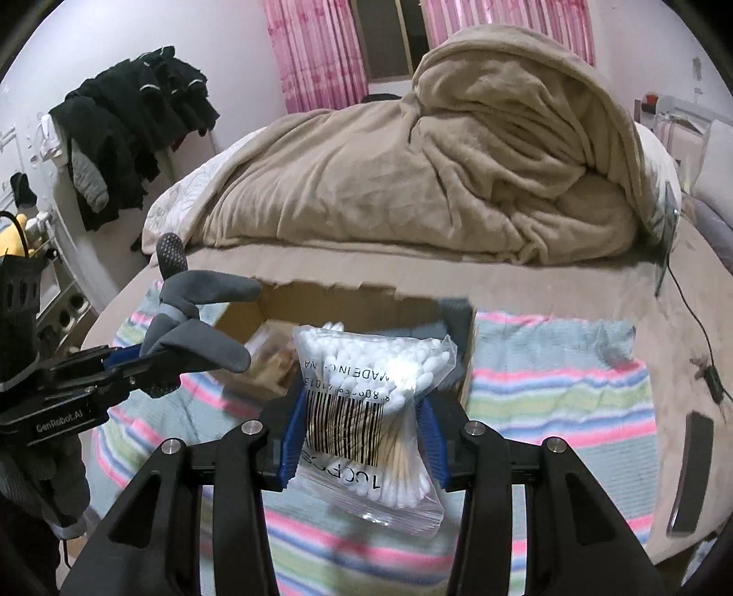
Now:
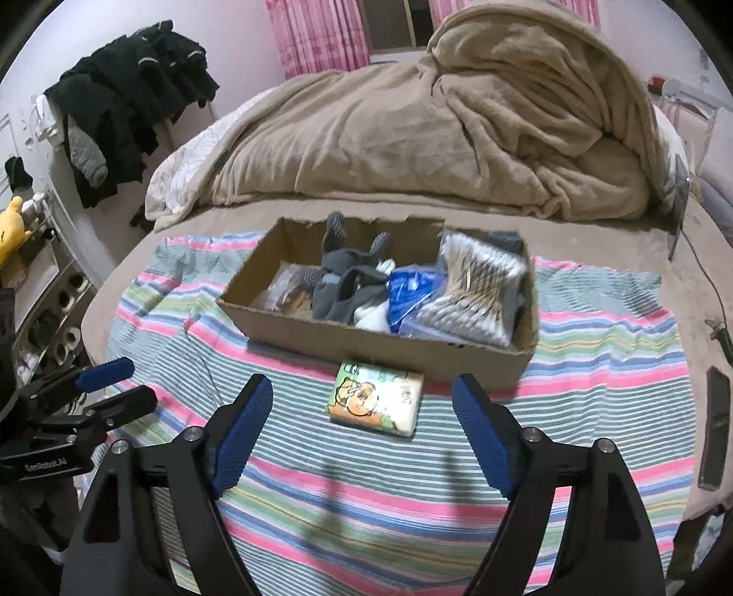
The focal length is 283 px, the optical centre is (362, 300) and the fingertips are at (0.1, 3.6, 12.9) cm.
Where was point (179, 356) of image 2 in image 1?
[163, 398]
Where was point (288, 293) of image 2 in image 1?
[261, 353]
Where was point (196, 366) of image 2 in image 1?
[178, 408]
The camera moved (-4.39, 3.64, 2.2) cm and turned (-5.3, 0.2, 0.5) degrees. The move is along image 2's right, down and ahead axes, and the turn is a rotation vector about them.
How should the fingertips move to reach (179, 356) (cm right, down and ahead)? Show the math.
Same point in image 1: (163, 398)
Lens distortion: too large to triangulate
Estimated depth ≈ 24.8 cm
Right of the camera ≈ -19.2 cm
Down from the camera ≈ 5.9 cm
From the fingertips = (right, down, depth) − fingertips = (-19.2, 5.9, 24.8) − (0.1, 3.6, 12.9) = (-19.3, 2.3, 11.9) cm
If I closed now, would that point be between the fingertips? no
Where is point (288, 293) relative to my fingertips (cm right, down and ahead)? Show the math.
Same point in image 1: (261, 353)
Lens distortion: too large to triangulate
Estimated depth ≈ 25.1 cm
Right of the camera ≈ -6.7 cm
Down from the camera ≈ -0.7 cm
From the fingertips = (right, down, depth) − fingertips = (-6.7, -0.7, 25.1) − (0.1, 3.6, 12.9) = (-6.8, -4.3, 12.2) cm
If I closed now, would that point be between the fingertips? no
